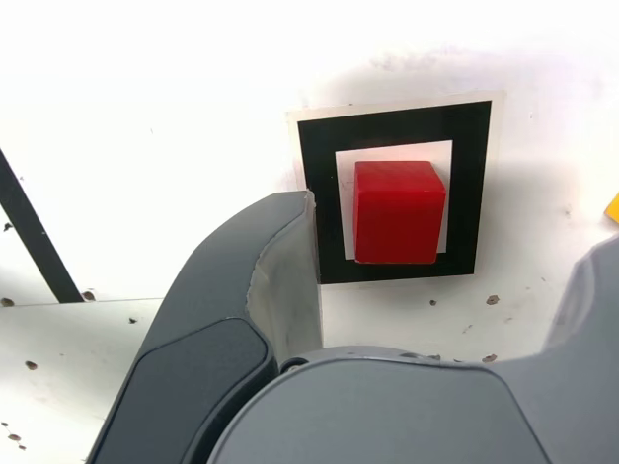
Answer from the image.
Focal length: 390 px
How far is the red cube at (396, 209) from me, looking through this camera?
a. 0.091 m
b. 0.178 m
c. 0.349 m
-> b
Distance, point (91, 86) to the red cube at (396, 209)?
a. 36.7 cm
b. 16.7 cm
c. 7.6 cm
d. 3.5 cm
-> b
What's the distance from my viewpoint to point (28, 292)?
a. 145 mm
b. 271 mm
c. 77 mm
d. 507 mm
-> b
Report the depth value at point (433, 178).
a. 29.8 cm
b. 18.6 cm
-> b
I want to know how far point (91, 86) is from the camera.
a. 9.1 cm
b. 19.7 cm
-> b
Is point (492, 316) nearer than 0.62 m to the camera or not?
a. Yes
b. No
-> a
